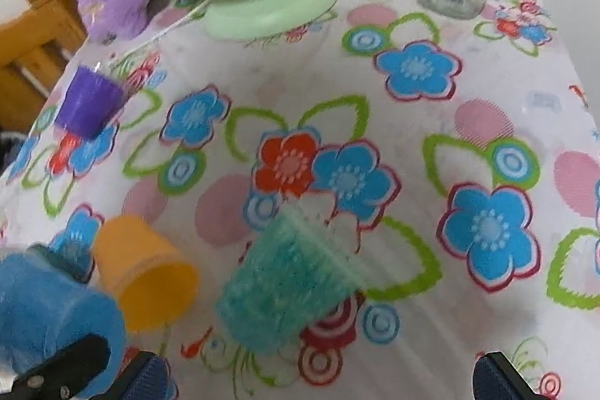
How wide do my fingers need to spread to hold the blue fuzzy cup at x=293, y=274? Roughly is fine. Say it as you would aloud. -> Fifty-six millimetres.
What's the camera depth reading for the blue fuzzy cup at x=293, y=274? Roughly is fine. Say it as you would aloud. -> One hundred ninety-five millimetres.
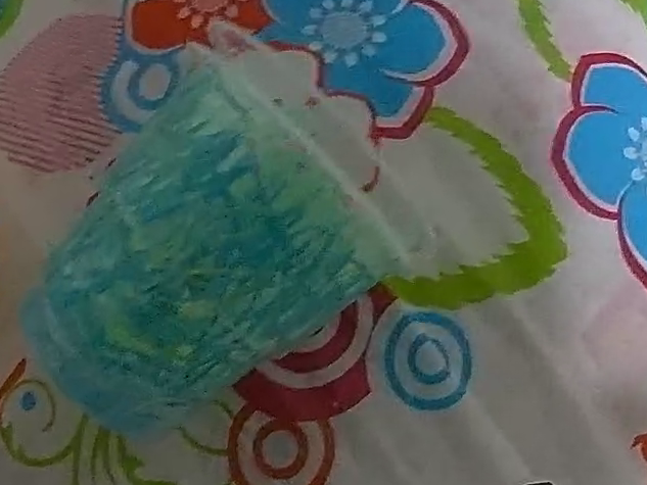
What's the camera depth reading for the blue fuzzy cup at x=225, y=235? Roughly is fine. Say it as you would aloud. -> One hundred twenty millimetres.
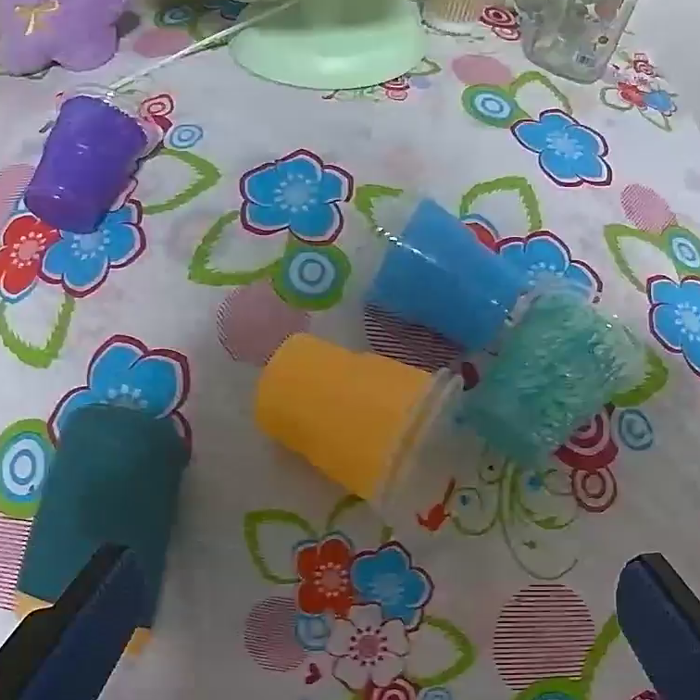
What's the camera depth reading for the orange cup at x=349, y=410? Roughly is fine. Say it as you would aloud. -> Two hundred forty-one millimetres.
